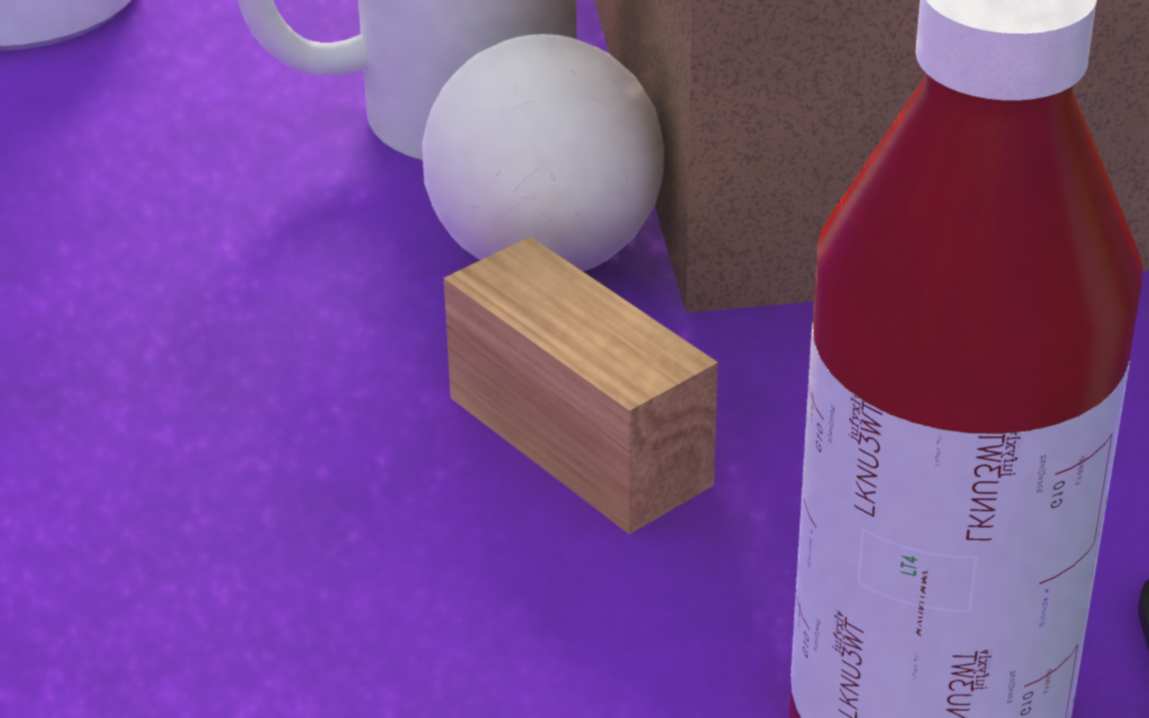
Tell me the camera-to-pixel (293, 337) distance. 63.7 centimeters
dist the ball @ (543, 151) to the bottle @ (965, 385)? 21.5 centimeters
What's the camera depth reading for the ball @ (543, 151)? 61.2 centimeters
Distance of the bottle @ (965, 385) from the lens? 42.1 centimeters
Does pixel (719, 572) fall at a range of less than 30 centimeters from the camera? Nope
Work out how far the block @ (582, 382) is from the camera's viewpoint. 55.9 centimeters
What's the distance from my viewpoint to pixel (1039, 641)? 46.4 centimeters
